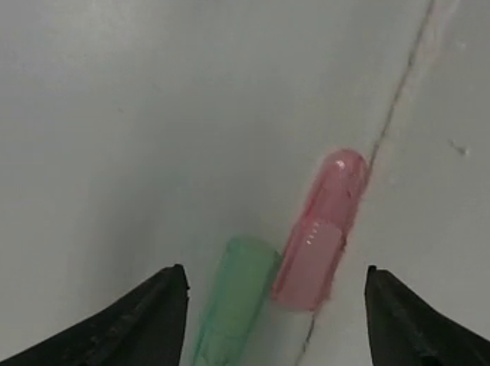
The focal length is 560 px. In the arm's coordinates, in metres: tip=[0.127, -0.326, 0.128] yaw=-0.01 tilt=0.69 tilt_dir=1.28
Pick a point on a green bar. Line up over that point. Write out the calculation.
Green bar: pixel (232, 311)
Where the gripper would land: (227, 198)
Error right in the image ~ 0.000 m
Error up in the image ~ -0.056 m
Image right, in the arm's axes = (cos(yaw), sin(yaw)) = (cos(-0.01), sin(-0.01)) = (1.000, -0.010)
Image up, in the arm's axes = (-sin(yaw), cos(yaw)) = (0.010, 1.000)
Move = error right * image right + error up * image up = 0.000 * (1.000, -0.010) + (-0.056) * (0.010, 1.000) = (-0.001, -0.056) m
Goal = tip + move = (0.127, -0.326) + (-0.001, -0.056) = (0.126, -0.382) m
Distance to move = sqrt((-0.001)**2 + (-0.056)**2) = 0.056 m
Lined up before the move (within 0.02 m)? 0.056 >= 0.02, so no
